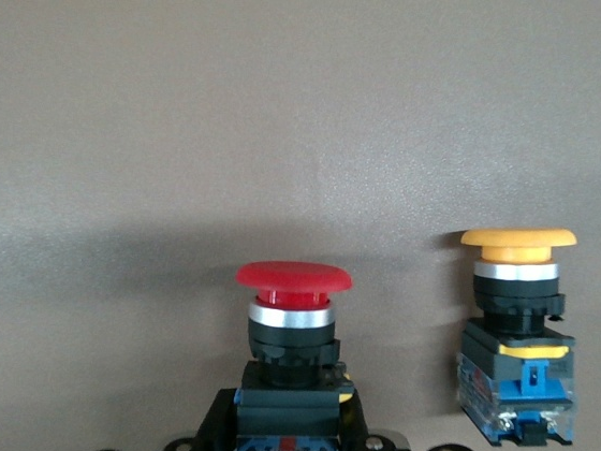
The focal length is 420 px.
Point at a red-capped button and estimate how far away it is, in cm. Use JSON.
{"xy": [289, 285], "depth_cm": 13.0}
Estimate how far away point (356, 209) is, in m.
0.166
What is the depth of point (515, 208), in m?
0.167
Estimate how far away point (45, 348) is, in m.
0.169
